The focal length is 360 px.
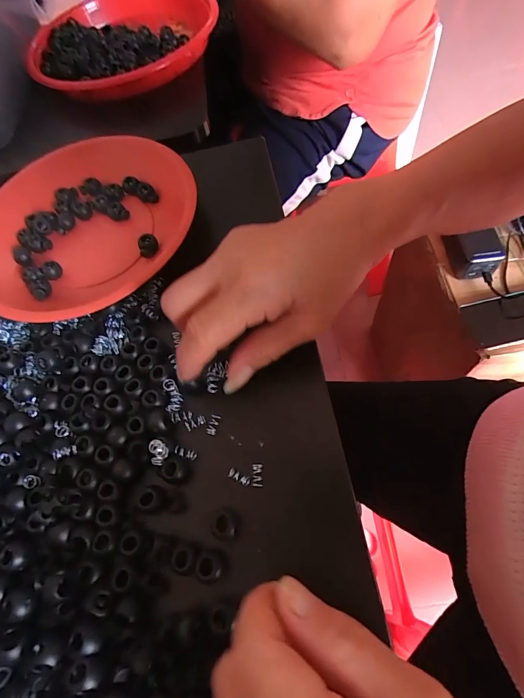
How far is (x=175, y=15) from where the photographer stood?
0.505 m

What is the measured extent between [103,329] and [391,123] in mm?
656

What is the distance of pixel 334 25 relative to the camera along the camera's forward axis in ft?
1.535

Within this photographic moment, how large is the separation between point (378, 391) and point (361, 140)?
0.455 meters

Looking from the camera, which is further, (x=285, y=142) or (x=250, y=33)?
(x=285, y=142)

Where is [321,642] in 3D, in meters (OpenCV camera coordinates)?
(0.021, 0.104, 0.127)

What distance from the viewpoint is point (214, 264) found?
0.209 m

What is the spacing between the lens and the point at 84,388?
0.244 meters

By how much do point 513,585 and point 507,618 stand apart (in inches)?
1.05

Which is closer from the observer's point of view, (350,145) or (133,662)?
(133,662)

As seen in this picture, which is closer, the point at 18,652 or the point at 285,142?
the point at 18,652

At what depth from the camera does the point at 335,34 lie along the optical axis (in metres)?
0.473

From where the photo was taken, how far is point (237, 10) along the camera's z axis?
19.38 inches

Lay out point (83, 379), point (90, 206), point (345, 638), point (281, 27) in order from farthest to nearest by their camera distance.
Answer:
point (281, 27), point (90, 206), point (83, 379), point (345, 638)

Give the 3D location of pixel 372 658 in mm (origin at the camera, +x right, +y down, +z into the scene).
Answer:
(38, 106, 123)

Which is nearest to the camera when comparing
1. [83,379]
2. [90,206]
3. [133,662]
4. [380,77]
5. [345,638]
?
[345,638]

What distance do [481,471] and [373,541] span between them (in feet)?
1.794

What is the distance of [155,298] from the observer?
0.272m

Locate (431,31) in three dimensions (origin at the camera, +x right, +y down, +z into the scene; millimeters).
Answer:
(278, -522, 589)

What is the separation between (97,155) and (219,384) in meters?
0.259

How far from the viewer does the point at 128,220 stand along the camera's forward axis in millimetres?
321

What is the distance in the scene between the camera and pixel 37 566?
19.7 centimetres

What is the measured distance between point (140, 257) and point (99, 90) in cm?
26.7
